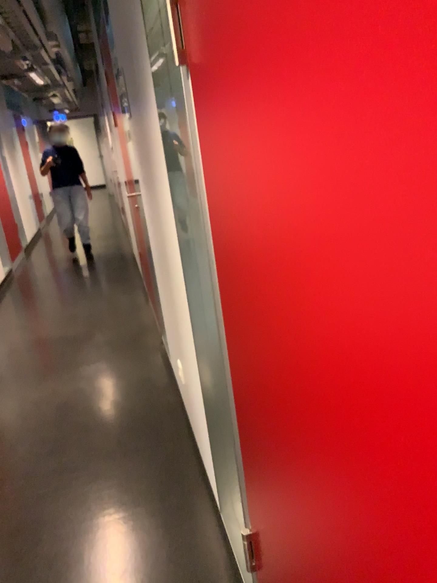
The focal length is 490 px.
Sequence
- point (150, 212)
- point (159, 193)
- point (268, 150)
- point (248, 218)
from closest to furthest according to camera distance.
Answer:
point (268, 150)
point (248, 218)
point (159, 193)
point (150, 212)

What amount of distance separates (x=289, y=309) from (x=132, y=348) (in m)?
3.01

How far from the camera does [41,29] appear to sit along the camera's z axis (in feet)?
11.5

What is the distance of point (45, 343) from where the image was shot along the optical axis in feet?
12.3

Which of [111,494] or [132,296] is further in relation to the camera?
[132,296]

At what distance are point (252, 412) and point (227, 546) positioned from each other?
1065mm

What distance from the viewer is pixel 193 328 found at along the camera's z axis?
1.61m

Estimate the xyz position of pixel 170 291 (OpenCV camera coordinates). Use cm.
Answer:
(-20, 3, 213)

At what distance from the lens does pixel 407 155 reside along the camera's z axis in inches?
11.5

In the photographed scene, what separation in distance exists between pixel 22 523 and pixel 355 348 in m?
1.99

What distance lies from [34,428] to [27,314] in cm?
202

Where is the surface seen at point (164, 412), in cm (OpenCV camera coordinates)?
(-28, 67, 259)

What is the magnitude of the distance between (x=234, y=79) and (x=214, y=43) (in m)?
0.10

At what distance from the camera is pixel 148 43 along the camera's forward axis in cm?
132

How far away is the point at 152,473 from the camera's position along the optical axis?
7.03ft

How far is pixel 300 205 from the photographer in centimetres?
48

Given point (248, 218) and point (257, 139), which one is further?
point (248, 218)

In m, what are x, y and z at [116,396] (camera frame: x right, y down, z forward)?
(-0.59, 0.64, 2.83)

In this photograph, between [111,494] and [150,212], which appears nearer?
[150,212]

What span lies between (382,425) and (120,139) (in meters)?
3.87

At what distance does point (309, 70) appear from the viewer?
40 centimetres

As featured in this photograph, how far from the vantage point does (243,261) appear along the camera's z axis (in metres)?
0.73

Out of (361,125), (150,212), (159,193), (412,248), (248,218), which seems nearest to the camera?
(412,248)
